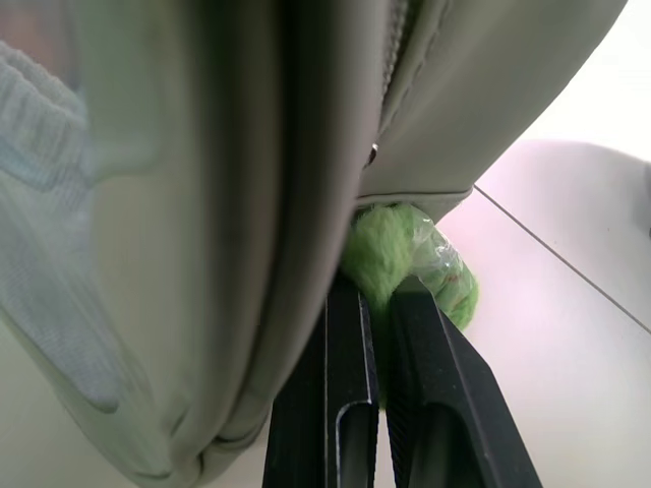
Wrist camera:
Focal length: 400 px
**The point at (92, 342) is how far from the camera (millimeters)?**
roughly 102 mm

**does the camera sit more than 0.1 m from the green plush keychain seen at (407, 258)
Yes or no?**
no

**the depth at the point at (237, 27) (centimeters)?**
roughly 6.5 cm

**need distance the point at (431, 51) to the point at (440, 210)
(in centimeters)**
roughly 5.4 cm

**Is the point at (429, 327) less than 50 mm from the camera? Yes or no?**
no

